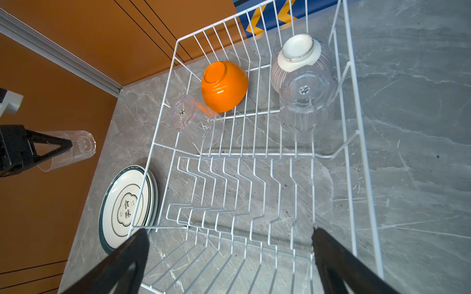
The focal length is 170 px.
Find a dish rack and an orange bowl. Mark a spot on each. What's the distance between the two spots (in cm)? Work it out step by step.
Dish rack: pixel (238, 193), depth ≈ 33.0 cm
Orange bowl: pixel (224, 84), depth ≈ 34.3 cm
Difference across the image ≈ 21.1 cm
Depth difference = 34.3 − 33.0 = 1.3 cm
Distance = √(difference across the image² + depth difference²) = √(21.1² + 1.3²) = 21.1 cm
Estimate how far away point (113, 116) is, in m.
0.658
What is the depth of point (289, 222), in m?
0.276
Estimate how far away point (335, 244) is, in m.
0.077
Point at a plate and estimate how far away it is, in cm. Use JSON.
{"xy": [118, 209], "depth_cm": 43.5}
